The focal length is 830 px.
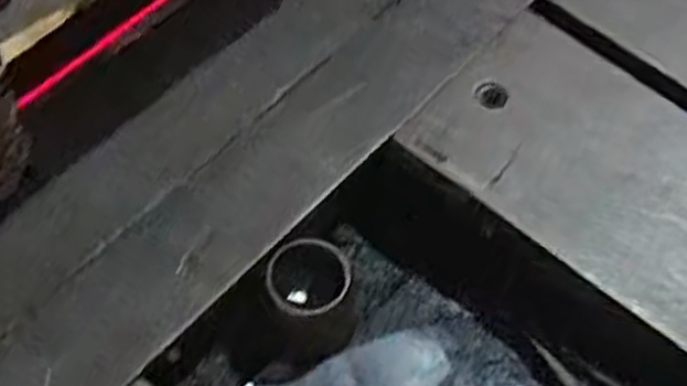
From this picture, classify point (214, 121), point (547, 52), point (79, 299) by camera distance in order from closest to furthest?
point (79, 299) < point (214, 121) < point (547, 52)

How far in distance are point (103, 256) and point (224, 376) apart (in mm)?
122

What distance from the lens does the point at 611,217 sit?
56.0 cm

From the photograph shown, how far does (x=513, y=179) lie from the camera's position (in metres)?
0.57

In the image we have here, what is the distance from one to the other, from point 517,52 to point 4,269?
0.39 m

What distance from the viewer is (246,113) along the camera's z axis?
58.3 cm

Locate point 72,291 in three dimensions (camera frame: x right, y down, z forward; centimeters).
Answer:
(-16.9, 6.2, 52.1)

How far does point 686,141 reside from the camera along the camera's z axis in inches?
23.23

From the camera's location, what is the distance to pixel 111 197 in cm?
53.5

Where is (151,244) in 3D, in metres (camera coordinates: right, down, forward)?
(-0.122, 0.033, 0.535)

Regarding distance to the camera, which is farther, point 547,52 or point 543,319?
point 547,52

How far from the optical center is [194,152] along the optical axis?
56.0 cm

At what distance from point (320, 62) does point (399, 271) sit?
0.538 feet

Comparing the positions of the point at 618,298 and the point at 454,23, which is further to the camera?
the point at 454,23

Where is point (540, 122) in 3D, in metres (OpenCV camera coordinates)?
(0.144, -0.050, 0.602)

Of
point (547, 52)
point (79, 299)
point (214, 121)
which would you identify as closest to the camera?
point (79, 299)

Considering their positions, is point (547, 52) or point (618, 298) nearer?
point (618, 298)

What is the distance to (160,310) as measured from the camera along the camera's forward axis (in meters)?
0.53

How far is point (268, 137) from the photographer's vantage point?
1.907 ft

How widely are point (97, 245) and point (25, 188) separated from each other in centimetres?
5.6

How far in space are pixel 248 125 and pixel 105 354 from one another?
0.18m

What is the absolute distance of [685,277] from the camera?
537 millimetres

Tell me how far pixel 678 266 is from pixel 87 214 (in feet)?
1.27
